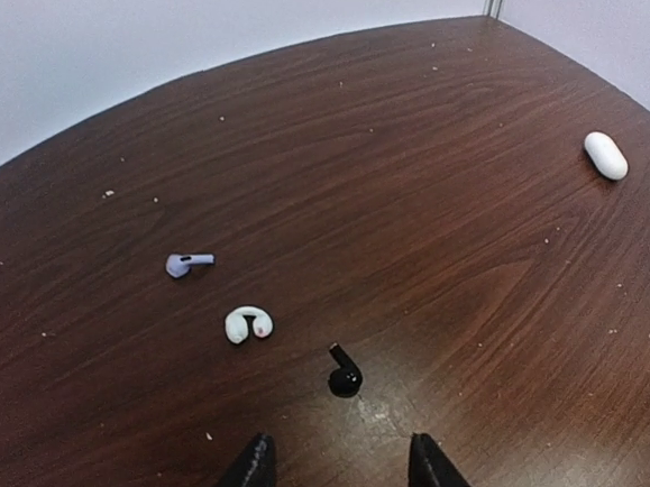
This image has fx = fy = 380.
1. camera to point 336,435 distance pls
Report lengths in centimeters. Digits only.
18.8
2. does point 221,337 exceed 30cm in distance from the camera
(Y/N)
N.
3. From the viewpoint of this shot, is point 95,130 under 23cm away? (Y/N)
N.
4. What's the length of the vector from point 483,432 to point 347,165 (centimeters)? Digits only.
23.4
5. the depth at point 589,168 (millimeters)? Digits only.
331
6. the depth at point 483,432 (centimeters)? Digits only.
18.5
